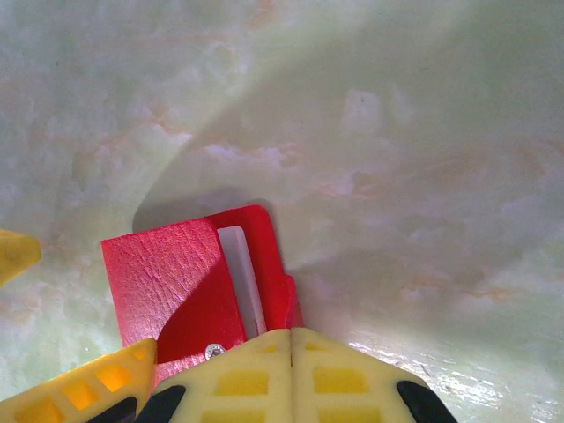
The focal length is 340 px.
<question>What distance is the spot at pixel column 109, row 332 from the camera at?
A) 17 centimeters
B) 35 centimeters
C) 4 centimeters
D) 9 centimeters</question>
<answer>A) 17 centimeters</answer>
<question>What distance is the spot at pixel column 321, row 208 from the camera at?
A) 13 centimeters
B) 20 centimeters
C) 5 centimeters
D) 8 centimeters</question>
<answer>A) 13 centimeters</answer>
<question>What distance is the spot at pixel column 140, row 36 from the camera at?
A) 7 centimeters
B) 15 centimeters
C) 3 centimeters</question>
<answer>B) 15 centimeters</answer>
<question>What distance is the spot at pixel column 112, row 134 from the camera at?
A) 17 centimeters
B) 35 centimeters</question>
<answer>A) 17 centimeters</answer>
